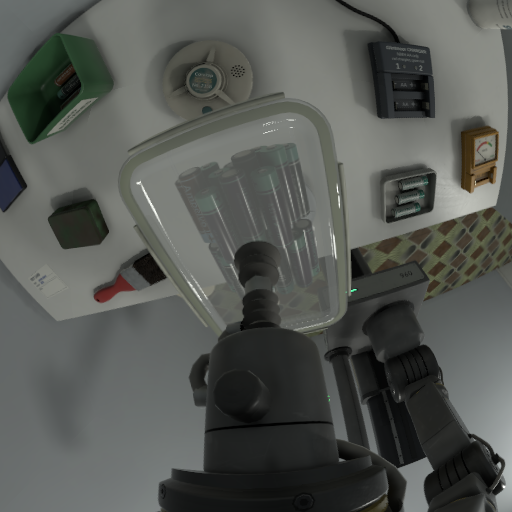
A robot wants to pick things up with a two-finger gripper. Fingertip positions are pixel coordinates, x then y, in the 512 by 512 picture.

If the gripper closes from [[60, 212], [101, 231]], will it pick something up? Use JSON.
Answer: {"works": false, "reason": "too_narrow"}

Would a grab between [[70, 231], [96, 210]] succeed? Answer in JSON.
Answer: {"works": false, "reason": "too_narrow"}

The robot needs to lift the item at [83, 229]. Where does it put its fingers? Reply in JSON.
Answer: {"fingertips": [[88, 193], [106, 242]]}

